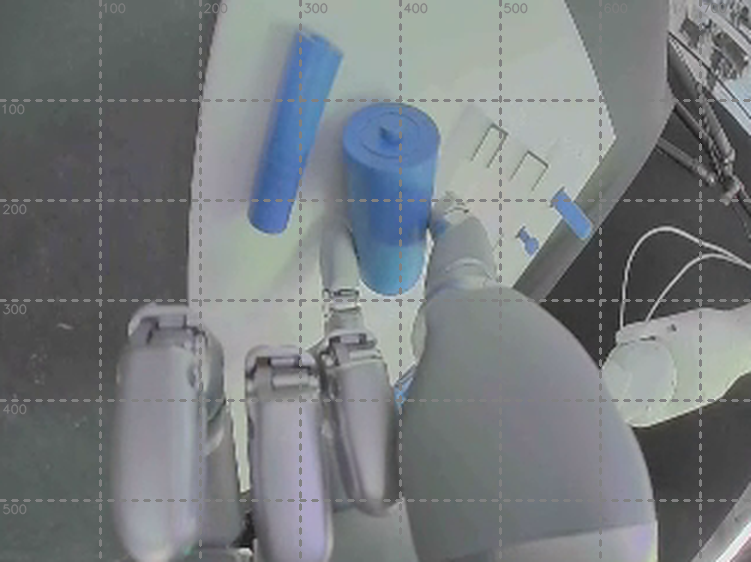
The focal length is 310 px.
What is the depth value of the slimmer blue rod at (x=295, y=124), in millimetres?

I'd estimate 77 mm.

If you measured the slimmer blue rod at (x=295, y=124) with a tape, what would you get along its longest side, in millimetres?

close to 51 mm

